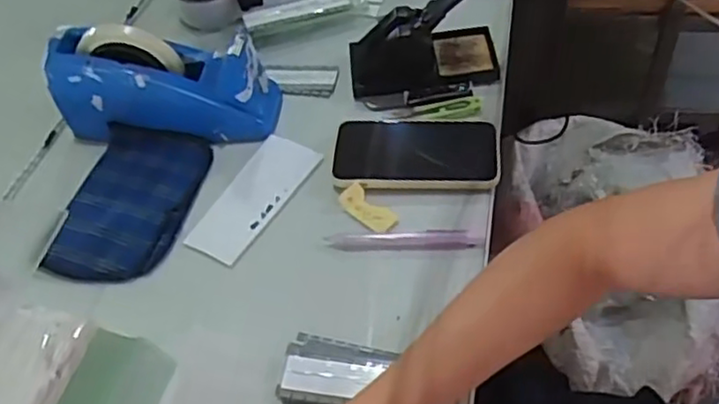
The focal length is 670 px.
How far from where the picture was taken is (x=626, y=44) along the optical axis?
5.018 feet

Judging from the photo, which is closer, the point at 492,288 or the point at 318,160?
the point at 492,288

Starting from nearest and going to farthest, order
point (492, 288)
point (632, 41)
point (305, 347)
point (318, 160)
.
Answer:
1. point (492, 288)
2. point (305, 347)
3. point (318, 160)
4. point (632, 41)

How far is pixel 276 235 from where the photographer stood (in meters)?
0.633

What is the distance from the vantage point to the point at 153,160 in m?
0.709

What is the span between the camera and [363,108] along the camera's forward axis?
2.340ft

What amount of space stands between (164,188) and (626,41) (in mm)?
1225

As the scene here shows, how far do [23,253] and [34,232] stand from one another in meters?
0.022

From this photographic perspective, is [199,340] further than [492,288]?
Yes

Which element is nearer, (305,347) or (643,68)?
(305,347)

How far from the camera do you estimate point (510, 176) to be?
43.78 inches

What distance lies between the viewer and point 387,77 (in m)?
0.738

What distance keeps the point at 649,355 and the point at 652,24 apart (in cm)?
83.0

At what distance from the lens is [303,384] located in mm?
534

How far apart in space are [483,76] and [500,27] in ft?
0.377

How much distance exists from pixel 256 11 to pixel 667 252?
1.872ft

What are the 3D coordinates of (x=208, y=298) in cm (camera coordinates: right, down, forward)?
(-12.9, 8.2, 60.1)

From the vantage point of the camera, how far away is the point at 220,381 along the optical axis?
557mm

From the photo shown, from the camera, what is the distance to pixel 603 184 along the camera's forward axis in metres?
1.049

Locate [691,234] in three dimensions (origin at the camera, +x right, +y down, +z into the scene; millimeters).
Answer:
(195, 19, 381)

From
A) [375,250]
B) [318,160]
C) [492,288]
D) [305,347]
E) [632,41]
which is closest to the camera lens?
[492,288]

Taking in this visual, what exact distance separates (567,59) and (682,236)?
1.286m

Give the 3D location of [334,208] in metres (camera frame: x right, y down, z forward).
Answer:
(-0.022, 0.006, 0.642)
